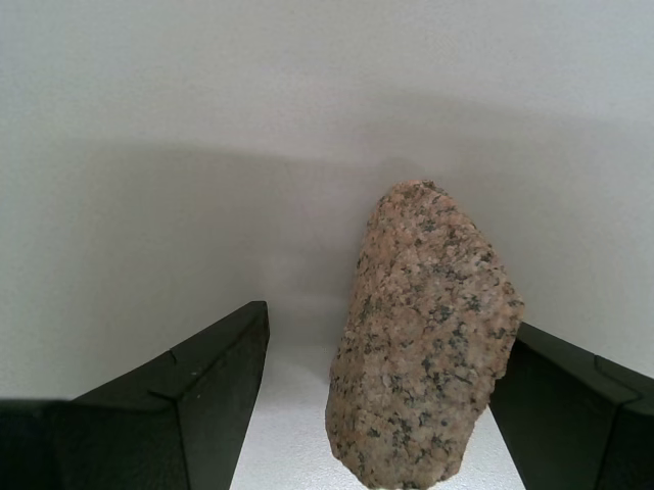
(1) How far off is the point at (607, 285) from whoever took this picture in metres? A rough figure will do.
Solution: About 0.12 metres.
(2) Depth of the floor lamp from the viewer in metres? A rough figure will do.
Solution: Floor lamp not visible.
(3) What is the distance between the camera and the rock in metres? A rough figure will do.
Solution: About 0.08 metres.
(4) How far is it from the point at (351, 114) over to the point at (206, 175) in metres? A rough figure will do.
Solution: About 0.04 metres.
